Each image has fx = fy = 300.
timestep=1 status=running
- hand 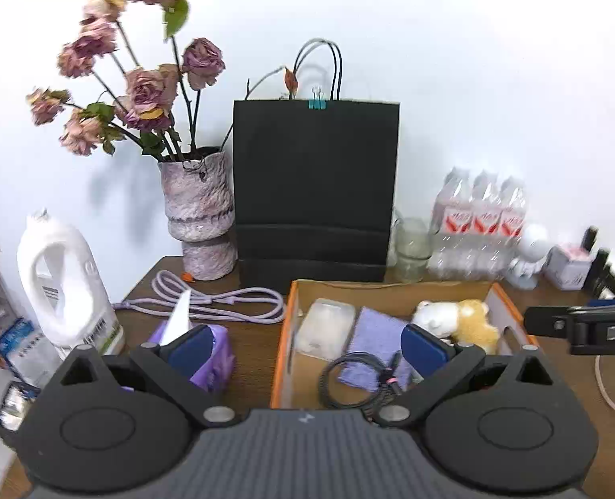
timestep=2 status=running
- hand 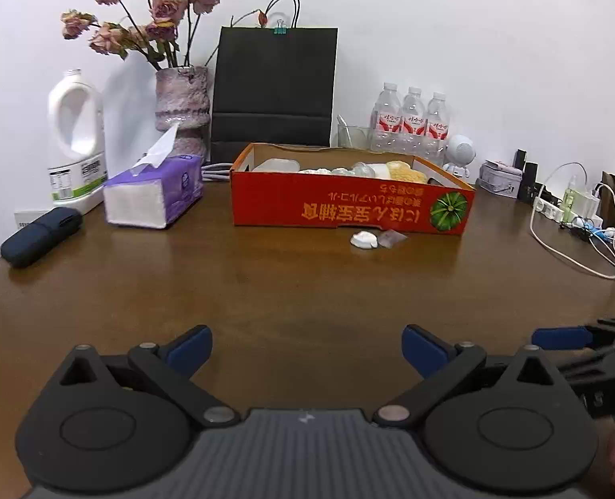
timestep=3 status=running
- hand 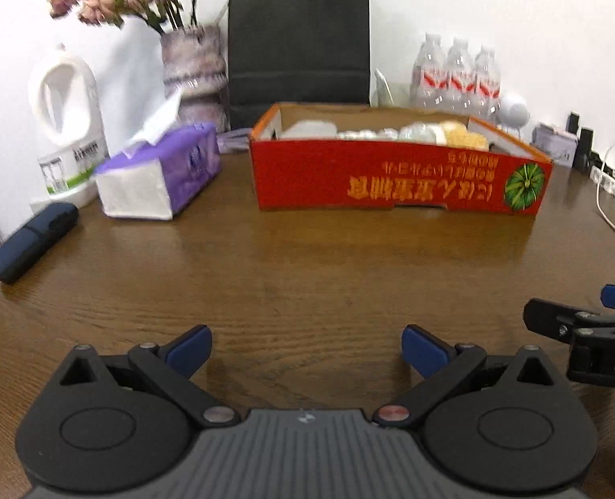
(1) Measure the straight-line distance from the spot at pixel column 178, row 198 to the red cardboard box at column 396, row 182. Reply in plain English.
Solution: About 21.3cm.
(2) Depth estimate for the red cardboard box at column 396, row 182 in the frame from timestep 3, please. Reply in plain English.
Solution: Around 26.3cm.
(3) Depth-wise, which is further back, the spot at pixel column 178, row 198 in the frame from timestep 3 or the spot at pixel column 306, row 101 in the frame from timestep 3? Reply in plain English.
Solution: the spot at pixel column 306, row 101 in the frame from timestep 3
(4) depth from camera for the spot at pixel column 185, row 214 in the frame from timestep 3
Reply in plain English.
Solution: 28.7cm, roughly.
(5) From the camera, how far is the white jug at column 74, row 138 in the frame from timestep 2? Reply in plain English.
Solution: 35.5cm.
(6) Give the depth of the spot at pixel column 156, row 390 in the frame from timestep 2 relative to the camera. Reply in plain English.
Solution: It's 6.8cm away.
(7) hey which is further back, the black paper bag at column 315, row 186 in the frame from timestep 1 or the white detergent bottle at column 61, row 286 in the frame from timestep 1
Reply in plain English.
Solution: The black paper bag is farther.
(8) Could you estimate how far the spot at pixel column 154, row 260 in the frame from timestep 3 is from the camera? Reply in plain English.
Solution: 22.5cm, roughly.
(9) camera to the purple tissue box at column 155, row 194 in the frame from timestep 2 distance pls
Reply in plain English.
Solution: About 32.3cm.
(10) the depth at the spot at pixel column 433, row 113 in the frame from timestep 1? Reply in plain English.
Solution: Approximately 46.6cm.
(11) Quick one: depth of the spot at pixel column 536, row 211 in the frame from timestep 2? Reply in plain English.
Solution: It's 59.0cm away.
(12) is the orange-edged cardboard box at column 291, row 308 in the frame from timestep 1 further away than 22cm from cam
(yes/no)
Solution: Yes.
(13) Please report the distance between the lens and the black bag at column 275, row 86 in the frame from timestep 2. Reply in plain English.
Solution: It's 54.4cm away.
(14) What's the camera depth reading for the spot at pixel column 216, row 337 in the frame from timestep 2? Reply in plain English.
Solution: It's 20.2cm away.
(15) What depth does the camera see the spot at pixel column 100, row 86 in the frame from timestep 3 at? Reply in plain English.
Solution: 57.1cm, roughly.
